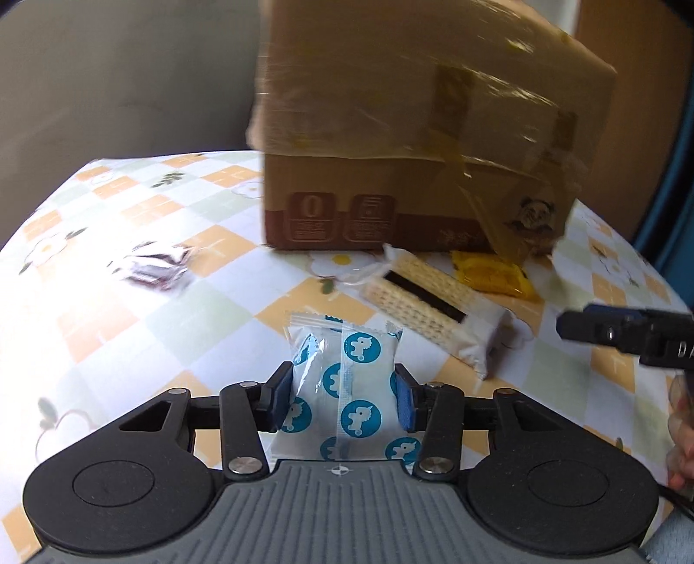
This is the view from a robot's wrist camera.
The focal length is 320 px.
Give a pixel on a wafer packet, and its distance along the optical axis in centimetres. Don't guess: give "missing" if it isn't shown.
(434, 313), 19.4 cm
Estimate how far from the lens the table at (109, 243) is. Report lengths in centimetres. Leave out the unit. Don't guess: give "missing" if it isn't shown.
23.9
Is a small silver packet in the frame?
yes
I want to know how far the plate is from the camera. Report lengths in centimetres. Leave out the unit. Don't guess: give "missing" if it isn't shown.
missing
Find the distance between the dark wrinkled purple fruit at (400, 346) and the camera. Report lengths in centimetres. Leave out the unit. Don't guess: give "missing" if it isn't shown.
missing
